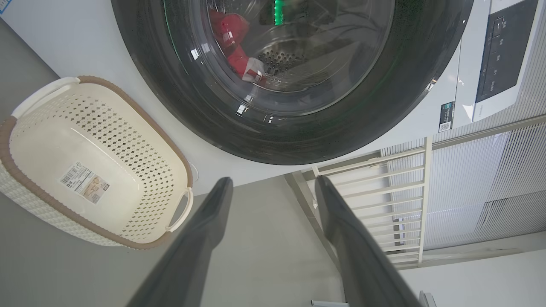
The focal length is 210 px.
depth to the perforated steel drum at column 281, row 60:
42.6 centimeters
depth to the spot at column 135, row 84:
39.5 centimeters
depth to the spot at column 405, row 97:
33.5 centimeters
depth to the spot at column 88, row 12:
31.5 centimeters
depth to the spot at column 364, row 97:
35.5 centimeters
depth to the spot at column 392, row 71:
32.4 centimeters
